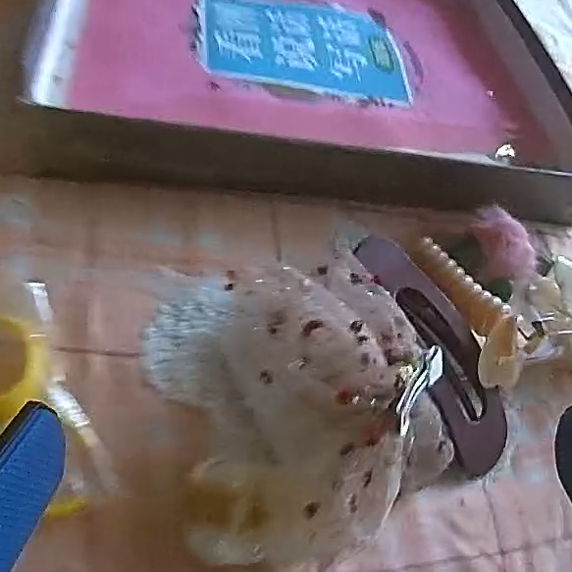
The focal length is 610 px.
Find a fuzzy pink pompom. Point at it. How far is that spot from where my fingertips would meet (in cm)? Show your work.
Where the fingertips would meet: pixel (305, 402), depth ≈ 13.1 cm
Fuzzy pink pompom: pixel (500, 236), depth ≈ 26.3 cm
Ahead = object depth - fingertip depth = 26.3 - 13.1 = 13.2 cm
Right of the fingertips ≈ 8.8 cm
Down from the fingertips ≈ -3.8 cm
Distance = √(ahead² + right² + down²) = √(13.2² + 8.8² + (-3.8)²) = 16.3 cm
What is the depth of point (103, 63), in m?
0.286
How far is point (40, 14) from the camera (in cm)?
23.8
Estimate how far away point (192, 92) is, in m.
0.291
